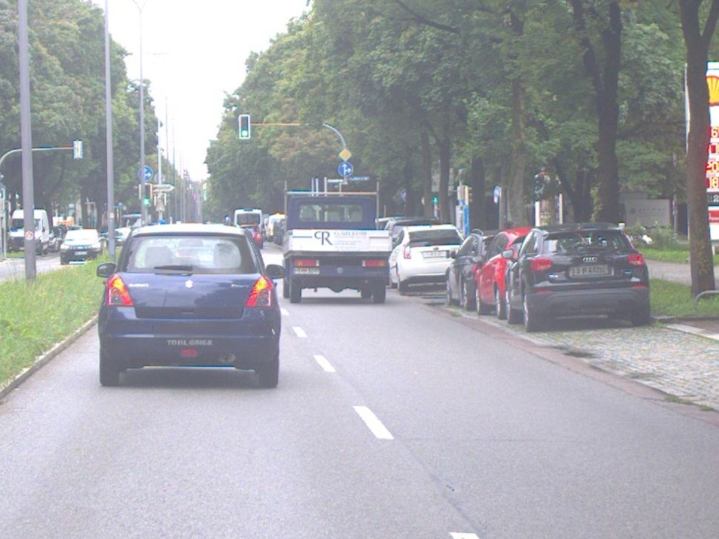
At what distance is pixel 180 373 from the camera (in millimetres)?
23133

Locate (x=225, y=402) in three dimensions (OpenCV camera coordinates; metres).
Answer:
(-1.14, 1.12, 21.82)

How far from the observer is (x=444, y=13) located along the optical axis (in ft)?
198

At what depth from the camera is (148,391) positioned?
23092mm

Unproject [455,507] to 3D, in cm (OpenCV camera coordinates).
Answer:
(53, 130, 1415)

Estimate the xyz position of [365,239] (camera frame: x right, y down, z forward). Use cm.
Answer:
(12, -57, 4905)

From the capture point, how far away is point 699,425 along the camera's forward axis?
1990cm

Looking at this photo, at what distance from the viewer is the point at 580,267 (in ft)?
119

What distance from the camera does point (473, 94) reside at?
67230 mm

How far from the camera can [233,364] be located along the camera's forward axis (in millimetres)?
23236

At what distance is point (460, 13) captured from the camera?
60.6 m

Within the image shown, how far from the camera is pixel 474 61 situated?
67.2 metres
